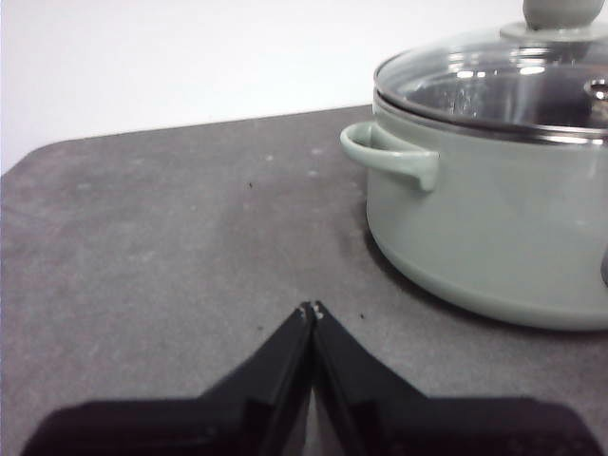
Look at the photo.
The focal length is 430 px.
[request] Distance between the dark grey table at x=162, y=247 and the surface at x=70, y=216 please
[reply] about 14.7 cm
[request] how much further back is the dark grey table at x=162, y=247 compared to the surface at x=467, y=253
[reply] about 15.0 cm
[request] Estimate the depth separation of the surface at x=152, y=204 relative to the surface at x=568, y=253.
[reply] about 25.9 cm
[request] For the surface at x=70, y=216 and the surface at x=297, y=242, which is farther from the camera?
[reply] the surface at x=70, y=216
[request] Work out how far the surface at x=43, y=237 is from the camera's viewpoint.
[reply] about 43.8 cm
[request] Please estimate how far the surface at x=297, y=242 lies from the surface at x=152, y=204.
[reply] about 19.3 cm
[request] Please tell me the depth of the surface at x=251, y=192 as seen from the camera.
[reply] about 49.4 cm
